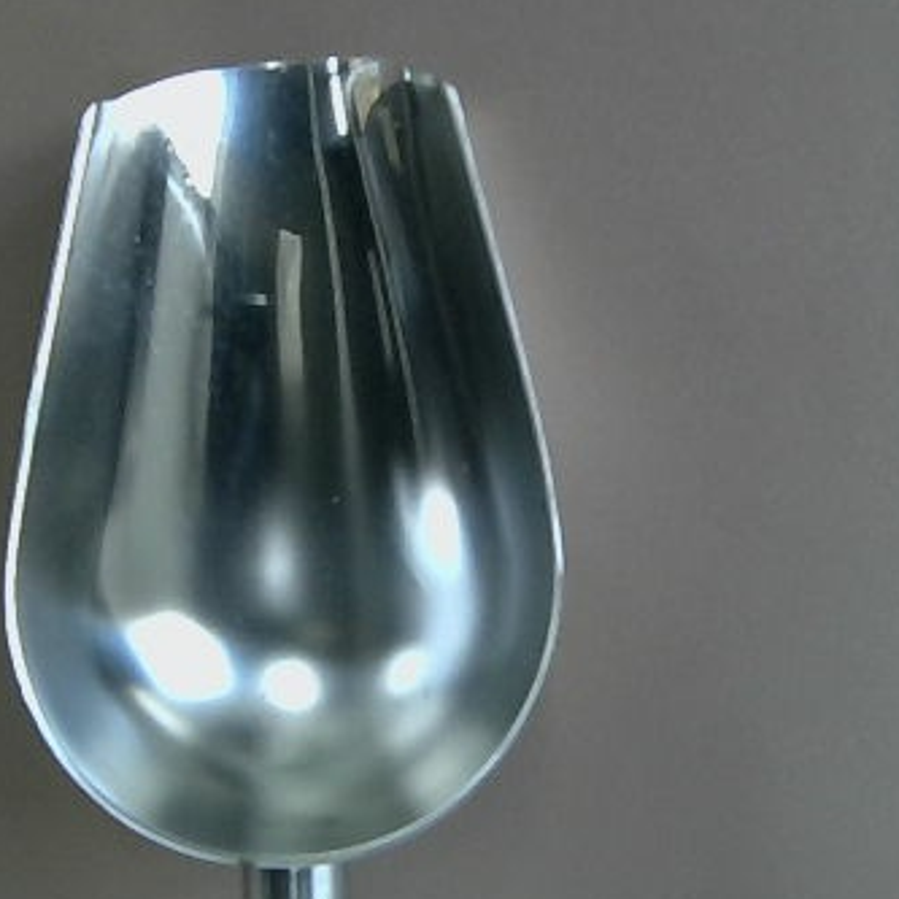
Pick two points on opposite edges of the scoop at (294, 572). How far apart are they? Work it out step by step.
Physical size ≈ 10.5 cm
Edge pixels: (6, 572), (560, 572)
Size in pixels = 560 − 6 = 554 px
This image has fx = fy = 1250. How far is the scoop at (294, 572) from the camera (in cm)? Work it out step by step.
Distance from the camera = focal length × physical size ÷ size in pixels = 1250 × 10.5 ÷ 554 = 23.7 cm
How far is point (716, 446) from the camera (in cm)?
24.1
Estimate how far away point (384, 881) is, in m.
0.258
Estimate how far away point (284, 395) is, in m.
0.240
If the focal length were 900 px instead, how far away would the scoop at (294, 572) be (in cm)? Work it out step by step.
Distance from the camera = focal length × physical size ÷ size in pixels = 900 × 10.5 ÷ 554 = 17.1 cm
